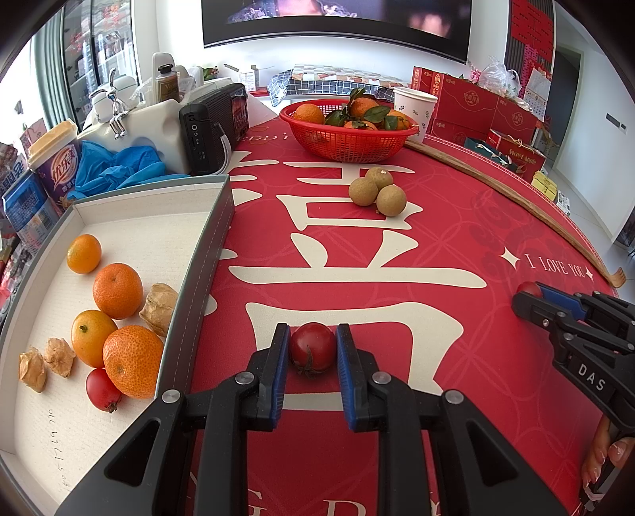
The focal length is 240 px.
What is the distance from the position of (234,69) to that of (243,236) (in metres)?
1.69

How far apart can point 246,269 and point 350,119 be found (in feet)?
0.66

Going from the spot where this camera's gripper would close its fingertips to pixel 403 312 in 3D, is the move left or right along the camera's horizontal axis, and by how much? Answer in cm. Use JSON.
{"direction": "right", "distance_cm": 5.6}

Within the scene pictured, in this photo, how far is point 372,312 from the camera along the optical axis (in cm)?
13.8

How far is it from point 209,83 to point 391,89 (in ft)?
4.47

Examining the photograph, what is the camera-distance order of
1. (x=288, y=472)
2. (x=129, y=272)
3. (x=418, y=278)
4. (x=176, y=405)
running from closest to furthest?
(x=176, y=405)
(x=288, y=472)
(x=129, y=272)
(x=418, y=278)

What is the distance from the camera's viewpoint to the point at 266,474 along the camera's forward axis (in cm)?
8.2

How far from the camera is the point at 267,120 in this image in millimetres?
372

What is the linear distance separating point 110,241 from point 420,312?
263 mm

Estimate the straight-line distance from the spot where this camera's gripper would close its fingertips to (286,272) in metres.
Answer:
0.05

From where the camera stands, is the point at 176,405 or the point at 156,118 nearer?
the point at 176,405

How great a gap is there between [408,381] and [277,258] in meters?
0.11

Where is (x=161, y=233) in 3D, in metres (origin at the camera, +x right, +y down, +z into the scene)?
(-0.126, -0.032, 0.176)

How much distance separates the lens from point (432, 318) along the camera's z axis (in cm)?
13.4

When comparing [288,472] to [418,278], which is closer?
[288,472]

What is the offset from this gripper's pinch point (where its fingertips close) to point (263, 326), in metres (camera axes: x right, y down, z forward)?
(-0.027, -0.004, 0.002)

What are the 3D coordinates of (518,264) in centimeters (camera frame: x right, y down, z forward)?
(19.0, -0.6, 16.3)

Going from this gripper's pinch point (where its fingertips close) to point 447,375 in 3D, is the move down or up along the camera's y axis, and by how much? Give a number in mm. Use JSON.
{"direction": "down", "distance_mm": 23}

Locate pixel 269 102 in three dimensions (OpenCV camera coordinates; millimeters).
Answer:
(-255, -1037, 1224)

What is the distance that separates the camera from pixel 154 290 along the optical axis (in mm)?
113

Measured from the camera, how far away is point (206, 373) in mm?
113

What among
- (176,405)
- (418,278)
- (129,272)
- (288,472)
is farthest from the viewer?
(418,278)

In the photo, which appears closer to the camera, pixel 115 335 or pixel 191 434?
pixel 191 434

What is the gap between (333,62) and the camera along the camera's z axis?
1.23 metres

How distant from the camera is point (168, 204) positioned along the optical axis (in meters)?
0.18

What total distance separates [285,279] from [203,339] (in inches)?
2.46

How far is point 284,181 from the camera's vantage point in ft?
0.75
